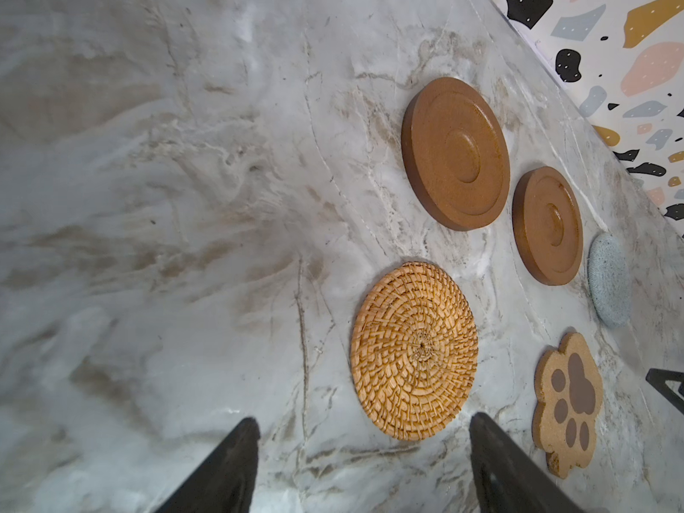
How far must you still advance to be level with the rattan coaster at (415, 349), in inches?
3.2

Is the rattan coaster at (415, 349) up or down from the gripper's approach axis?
down

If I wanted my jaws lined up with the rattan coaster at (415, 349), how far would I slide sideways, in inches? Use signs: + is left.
-1.3

